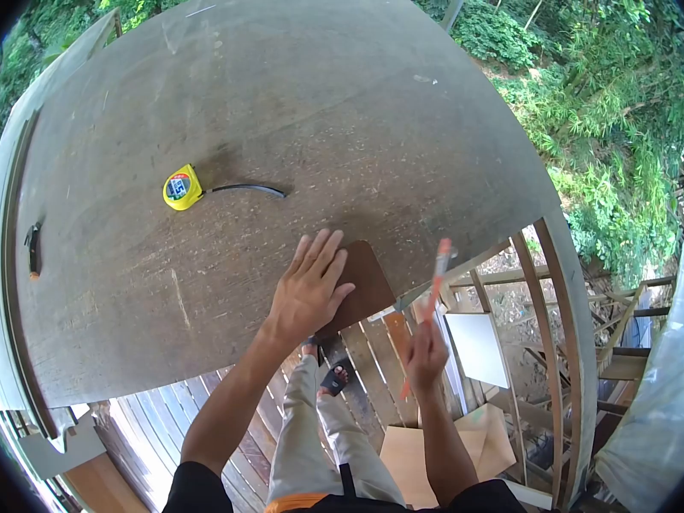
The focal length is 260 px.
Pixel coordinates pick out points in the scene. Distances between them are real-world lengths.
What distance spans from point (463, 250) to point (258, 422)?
47.62 inches

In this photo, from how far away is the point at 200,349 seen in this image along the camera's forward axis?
0.362m

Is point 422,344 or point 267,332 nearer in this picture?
point 267,332

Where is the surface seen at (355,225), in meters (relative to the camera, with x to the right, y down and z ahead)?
(0.022, -0.049, 0.414)

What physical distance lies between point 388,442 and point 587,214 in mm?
5987

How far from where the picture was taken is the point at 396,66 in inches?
18.85

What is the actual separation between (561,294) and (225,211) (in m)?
0.833

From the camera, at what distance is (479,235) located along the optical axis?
16.90 inches

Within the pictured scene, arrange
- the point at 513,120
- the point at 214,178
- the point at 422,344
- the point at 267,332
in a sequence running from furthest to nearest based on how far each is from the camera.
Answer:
the point at 513,120
the point at 214,178
the point at 422,344
the point at 267,332

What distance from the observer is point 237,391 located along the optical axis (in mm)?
276

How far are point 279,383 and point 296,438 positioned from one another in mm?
582

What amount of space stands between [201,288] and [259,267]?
0.106 m

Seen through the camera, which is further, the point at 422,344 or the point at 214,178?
the point at 214,178

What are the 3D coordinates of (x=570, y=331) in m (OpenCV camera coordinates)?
(0.652, 0.226, 0.519)

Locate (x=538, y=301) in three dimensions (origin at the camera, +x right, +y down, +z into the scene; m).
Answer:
(0.614, 0.150, 0.647)

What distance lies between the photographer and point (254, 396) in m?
0.291

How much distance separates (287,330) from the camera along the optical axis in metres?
0.313

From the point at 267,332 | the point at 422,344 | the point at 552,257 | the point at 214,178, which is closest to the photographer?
the point at 267,332

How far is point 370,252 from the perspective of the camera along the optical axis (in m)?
0.407

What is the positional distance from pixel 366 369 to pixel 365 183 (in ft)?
3.118

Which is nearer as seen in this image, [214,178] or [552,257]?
[214,178]

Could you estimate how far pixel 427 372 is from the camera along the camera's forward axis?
0.336 meters

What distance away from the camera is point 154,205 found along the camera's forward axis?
0.390 metres
